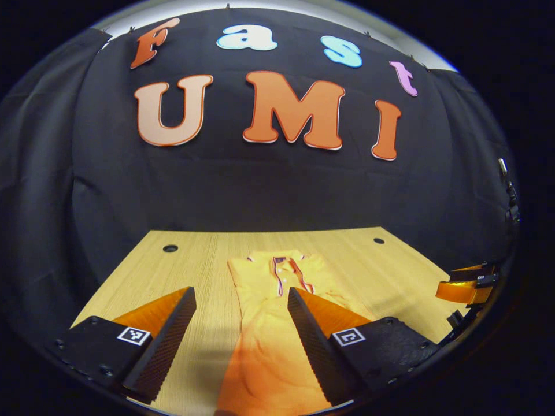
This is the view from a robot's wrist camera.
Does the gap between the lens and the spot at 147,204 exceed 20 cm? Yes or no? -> Yes
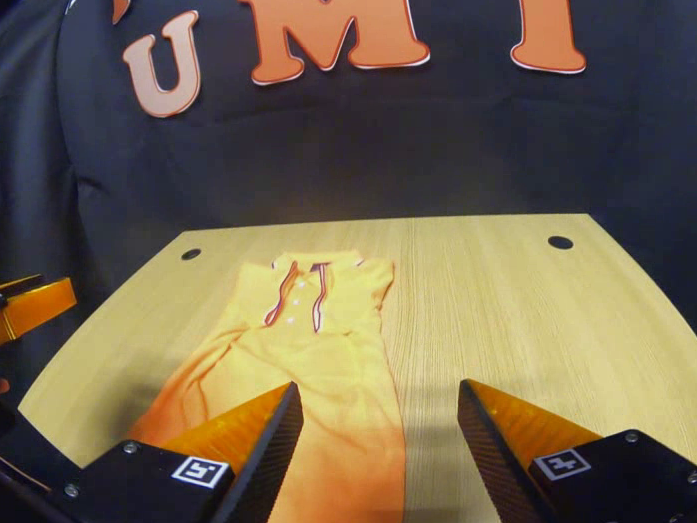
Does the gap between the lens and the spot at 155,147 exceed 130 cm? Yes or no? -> No
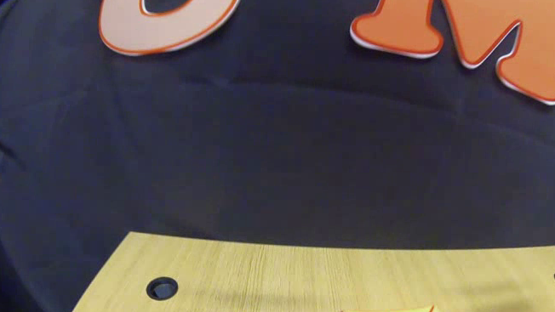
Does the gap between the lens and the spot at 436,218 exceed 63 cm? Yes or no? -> No
